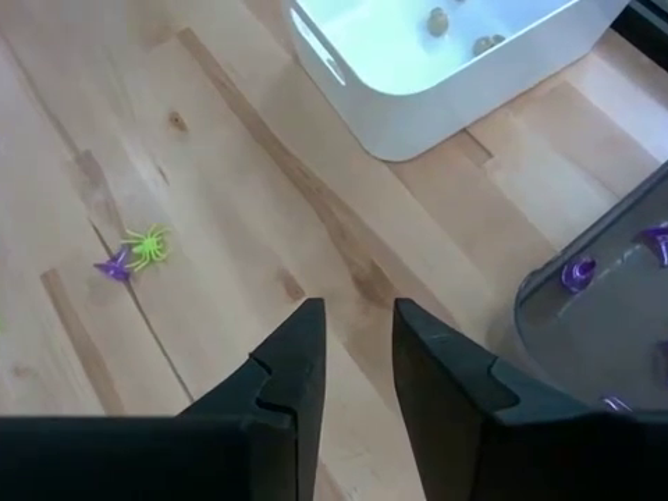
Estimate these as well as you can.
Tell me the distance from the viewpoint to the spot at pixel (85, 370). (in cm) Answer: 25.8 cm.
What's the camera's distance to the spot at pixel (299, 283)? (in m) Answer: 0.265 m.
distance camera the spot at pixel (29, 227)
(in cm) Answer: 29.0 cm.
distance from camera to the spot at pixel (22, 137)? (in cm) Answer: 31.3 cm.
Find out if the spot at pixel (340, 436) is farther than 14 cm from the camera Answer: Yep.
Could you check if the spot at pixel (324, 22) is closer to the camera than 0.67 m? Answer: Yep.
